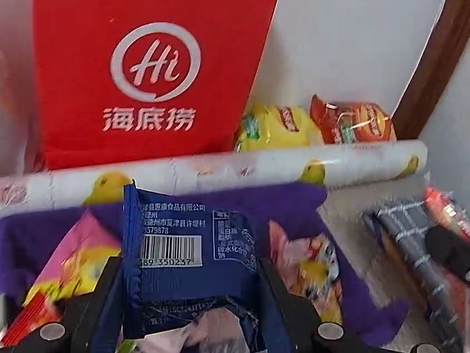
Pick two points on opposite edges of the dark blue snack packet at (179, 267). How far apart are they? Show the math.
Real span ≈ 4.3 cm
Endpoints: (122, 266), (256, 269)
Span in the image = √((256 − 122)² + (269 − 266)²) = 134 px
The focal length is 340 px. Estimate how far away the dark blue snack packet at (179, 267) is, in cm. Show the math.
Depth = focal length × real span / span in the image = 340 × 4.3 / 134 = 10.9 cm
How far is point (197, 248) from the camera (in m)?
0.107
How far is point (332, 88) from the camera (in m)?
0.559
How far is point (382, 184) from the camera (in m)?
0.505
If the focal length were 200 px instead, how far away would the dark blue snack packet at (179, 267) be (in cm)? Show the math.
Depth = focal length × real span / span in the image = 200 × 4.3 / 134 = 6.4 cm
